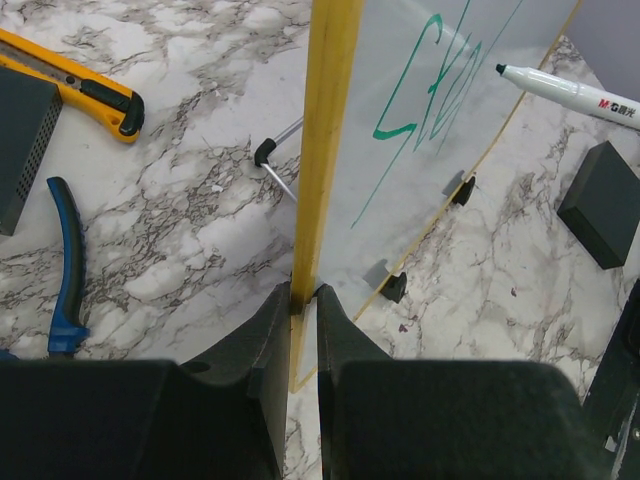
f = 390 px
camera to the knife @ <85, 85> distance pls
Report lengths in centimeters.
26.5 centimeters

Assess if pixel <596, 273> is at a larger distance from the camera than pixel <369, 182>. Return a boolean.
True

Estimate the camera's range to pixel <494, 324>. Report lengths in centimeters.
39.1 centimeters

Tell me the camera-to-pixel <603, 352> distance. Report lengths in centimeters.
45.1 centimeters

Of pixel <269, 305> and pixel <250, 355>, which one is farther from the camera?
Pixel <269, 305>

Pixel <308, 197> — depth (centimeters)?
9.0 centimeters

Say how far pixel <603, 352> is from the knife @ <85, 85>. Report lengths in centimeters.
57.3 centimeters

